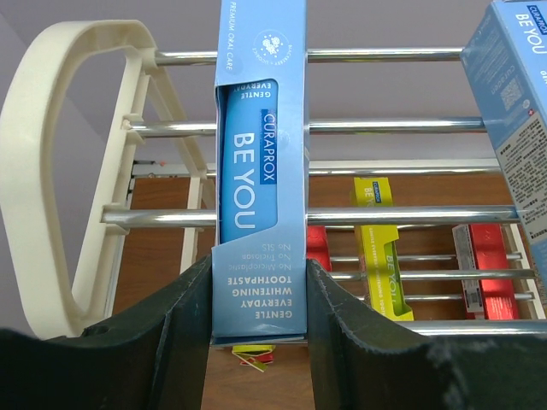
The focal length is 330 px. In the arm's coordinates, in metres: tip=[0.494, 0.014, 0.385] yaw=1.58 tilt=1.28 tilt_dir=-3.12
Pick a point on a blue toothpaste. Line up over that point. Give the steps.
Blue toothpaste: pixel (249, 149)
Where the gripper would land: (260, 262)
Gap right in the image ≈ -0.003 m
Gap up in the image ≈ 0.040 m
Image right, in the arm's axes = (cos(yaw), sin(yaw)) = (cos(1.58), sin(1.58)) = (-0.009, 1.000)
Image up, in the arm's axes = (-sin(yaw), cos(yaw)) = (-1.000, -0.009)
Move = gap right * image right + gap up * image up = -0.003 * (-0.009, 1.000) + 0.040 * (-1.000, -0.009) = (-0.040, -0.003) m
Goal = tip + move = (0.494, 0.014) + (-0.040, -0.003) = (0.454, 0.011) m
Distance to move = sqrt((-0.040)^2 + (-0.003)^2) = 0.040 m
Already lined up (within 0.02 m)? 0.040 >= 0.02, so no
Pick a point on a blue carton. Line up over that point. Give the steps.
Blue carton: pixel (262, 123)
Where the gripper would land: (260, 262)
Gap right in the image ≈ 0.002 m
Gap up in the image ≈ 0.051 m
Image right, in the arm's axes = (cos(yaw), sin(yaw)) = (cos(1.58), sin(1.58)) = (-0.009, 1.000)
Image up, in the arm's axes = (-sin(yaw), cos(yaw)) = (-1.000, -0.009)
Move = gap right * image right + gap up * image up = 0.002 * (-0.009, 1.000) + 0.051 * (-1.000, -0.009) = (-0.051, 0.002) m
Goal = tip + move = (0.494, 0.014) + (-0.051, 0.002) = (0.443, 0.016) m
Distance to move = sqrt((-0.051)^2 + 0.002^2) = 0.051 m
Already lined up (within 0.02 m)? 0.051 >= 0.02, so no
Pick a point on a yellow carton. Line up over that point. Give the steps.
Yellow carton: pixel (385, 296)
Where the gripper would land: (260, 262)
Gap right in the image ≈ 0.094 m
Gap up in the image ≈ 0.009 m, ignoring height (the point only appears below the landing spot because of the viewpoint)
Image right, in the arm's axes = (cos(yaw), sin(yaw)) = (cos(1.58), sin(1.58)) = (-0.009, 1.000)
Image up, in the arm's axes = (-sin(yaw), cos(yaw)) = (-1.000, -0.009)
Move = gap right * image right + gap up * image up = 0.094 * (-0.009, 1.000) + 0.009 * (-1.000, -0.009) = (-0.010, 0.094) m
Goal = tip + move = (0.494, 0.014) + (-0.010, 0.094) = (0.484, 0.108) m
Distance to move = sqrt((-0.010)^2 + 0.094^2) = 0.095 m
Already lined up (within 0.02 m)? 0.095 >= 0.02, so no
